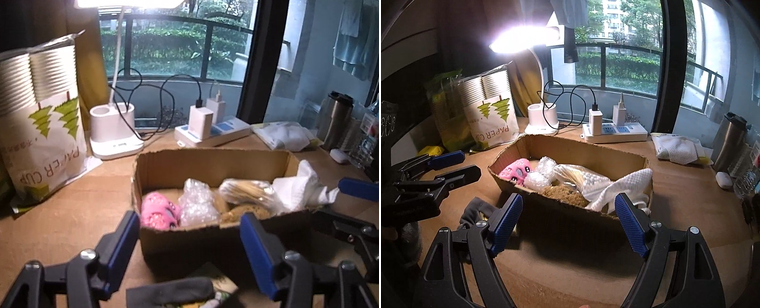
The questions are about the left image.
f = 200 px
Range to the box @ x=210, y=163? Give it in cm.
Roughly 30.4 centimeters.
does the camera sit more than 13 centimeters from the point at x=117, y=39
Yes.
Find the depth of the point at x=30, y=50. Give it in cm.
Roughly 17.3 centimeters.
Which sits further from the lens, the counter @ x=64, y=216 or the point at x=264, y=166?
The point at x=264, y=166.
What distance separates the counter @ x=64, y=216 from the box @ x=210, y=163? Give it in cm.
Roughly 22.8 centimeters.
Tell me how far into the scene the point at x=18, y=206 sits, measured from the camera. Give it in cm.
Roughly 21.5 centimeters.
